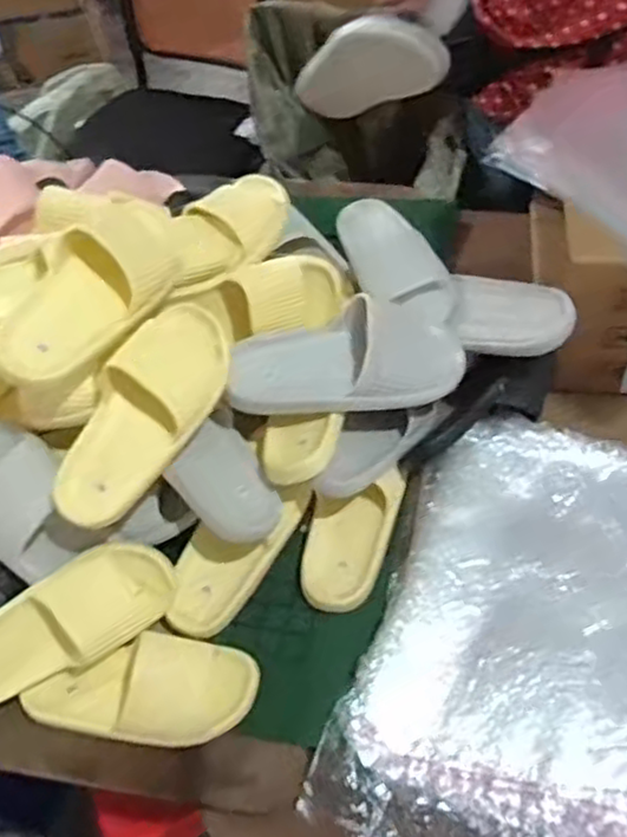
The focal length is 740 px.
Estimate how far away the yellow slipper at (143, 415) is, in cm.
74.8
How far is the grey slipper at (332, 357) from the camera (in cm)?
85.0
